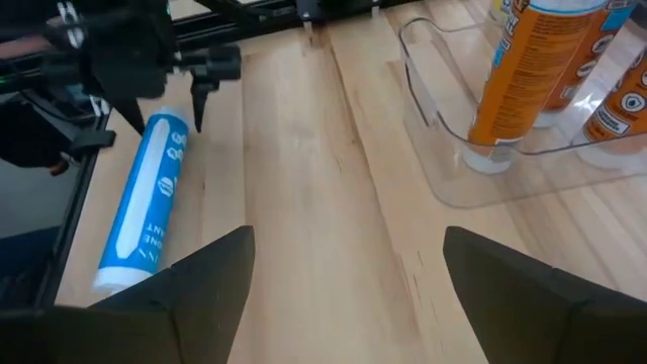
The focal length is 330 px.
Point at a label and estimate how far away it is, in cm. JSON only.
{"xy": [544, 33], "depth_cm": 20.8}
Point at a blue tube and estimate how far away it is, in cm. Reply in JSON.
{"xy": [137, 232], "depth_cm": 30.0}
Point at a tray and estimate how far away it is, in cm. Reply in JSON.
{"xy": [448, 55], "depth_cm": 44.1}
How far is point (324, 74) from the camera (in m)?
0.455
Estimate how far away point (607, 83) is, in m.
0.373
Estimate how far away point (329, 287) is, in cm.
29.3
